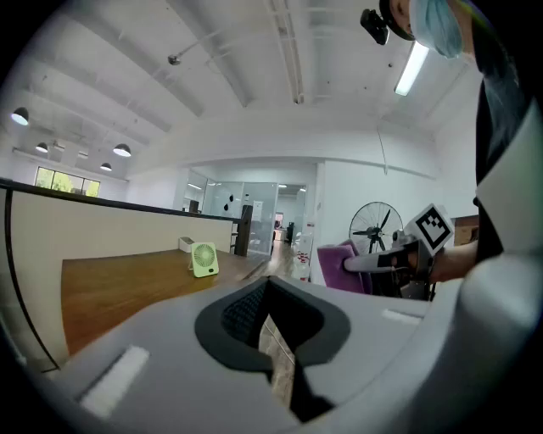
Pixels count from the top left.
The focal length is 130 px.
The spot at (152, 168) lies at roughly 3.29 m from the camera.
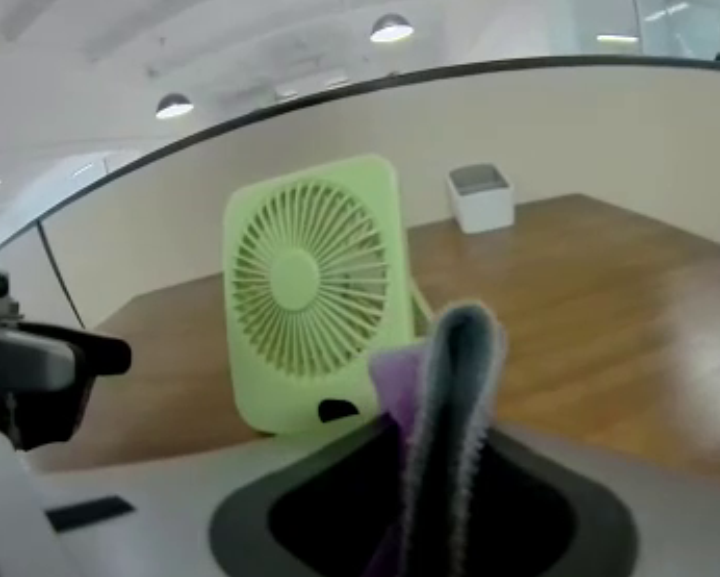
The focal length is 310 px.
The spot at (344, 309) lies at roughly 0.17 m from the camera.
